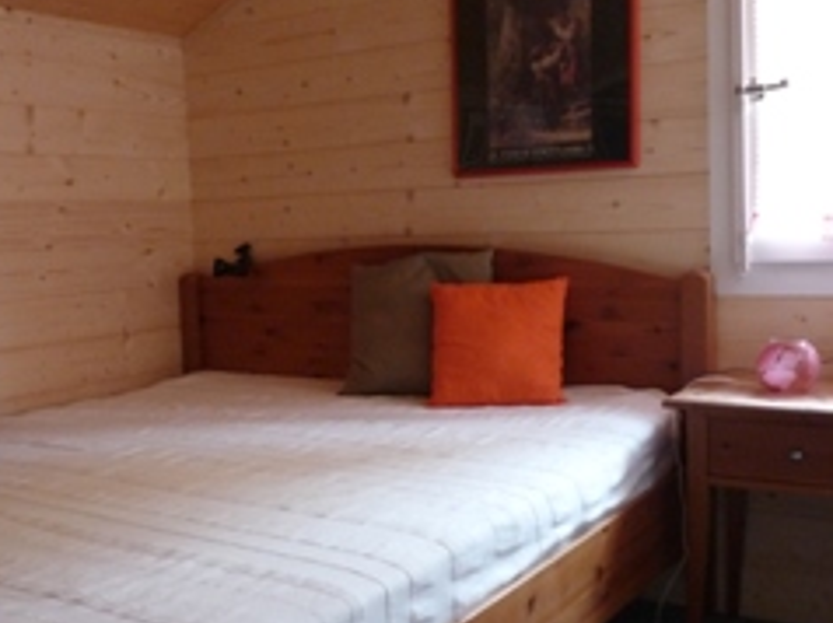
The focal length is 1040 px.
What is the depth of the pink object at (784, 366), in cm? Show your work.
Endpoints: (756, 367), (821, 367)
Physical size ≈ 15.2 cm
Size in the image = 821 - 756 = 65 px
Depth = focal length · physical size / size in the image = 1040 · 15.2 / 65 = 243.2 cm
